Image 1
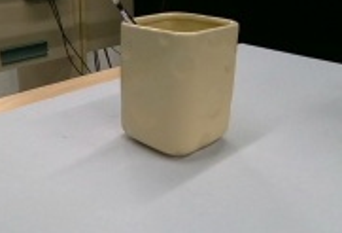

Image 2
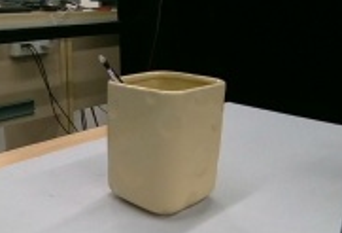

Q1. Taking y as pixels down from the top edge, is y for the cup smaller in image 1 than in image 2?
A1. yes

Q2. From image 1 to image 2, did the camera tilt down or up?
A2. up

